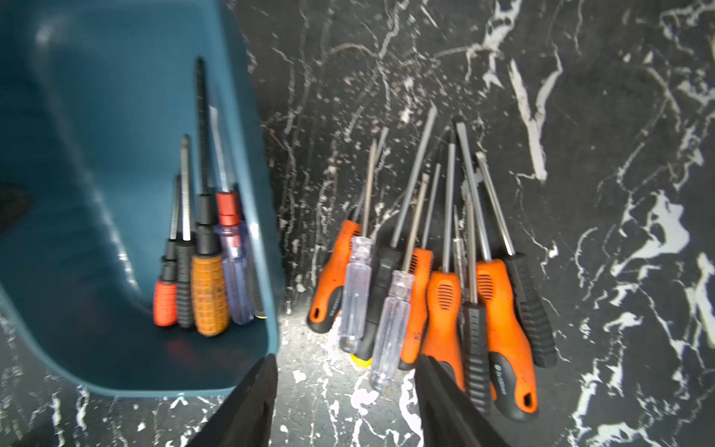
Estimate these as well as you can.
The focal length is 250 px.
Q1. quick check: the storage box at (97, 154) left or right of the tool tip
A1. Going by the photo, left.

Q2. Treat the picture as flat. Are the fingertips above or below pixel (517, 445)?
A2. The fingertips appear above pixel (517, 445) in the picture.

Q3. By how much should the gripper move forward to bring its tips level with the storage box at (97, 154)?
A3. 0.121 m more.

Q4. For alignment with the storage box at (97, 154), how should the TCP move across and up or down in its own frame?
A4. It's 0.185 m left and 0.050 m up.

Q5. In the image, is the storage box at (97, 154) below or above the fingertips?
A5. In the image, the storage box at (97, 154) is above the fingertips.

